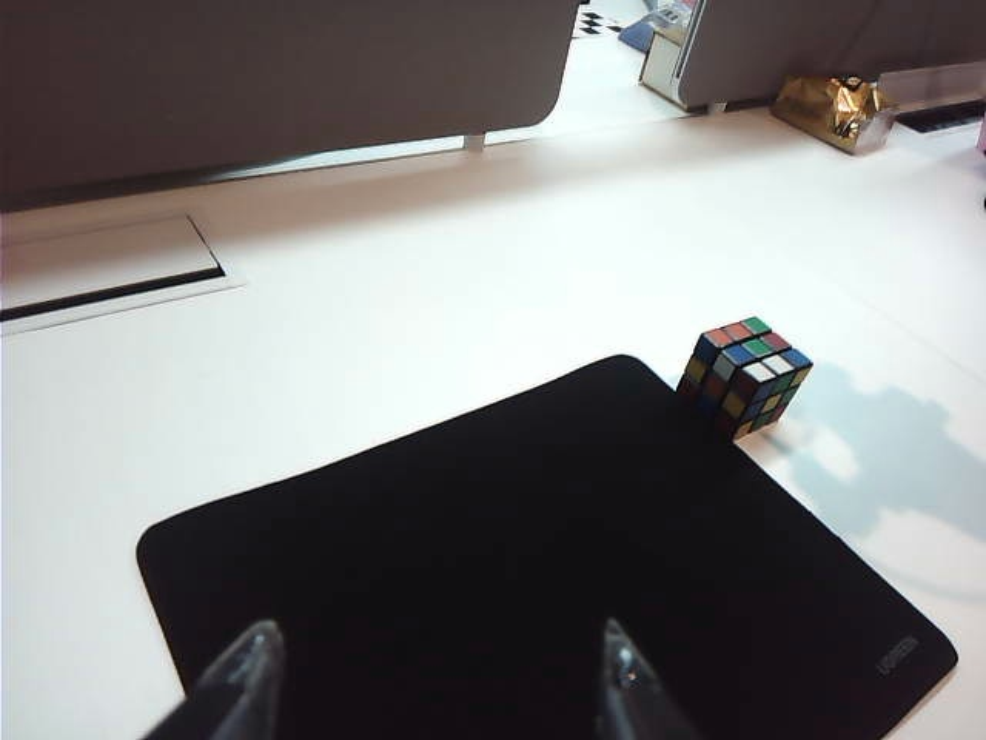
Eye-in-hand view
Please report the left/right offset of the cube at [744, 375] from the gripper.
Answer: I'd say 16.5 cm right.
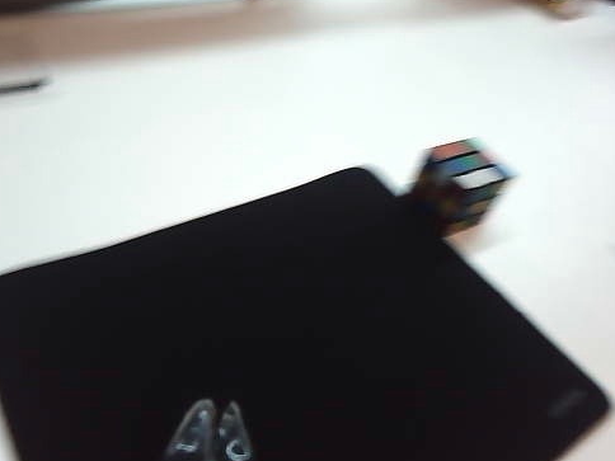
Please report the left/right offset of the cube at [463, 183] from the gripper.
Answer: I'd say 16.3 cm right.
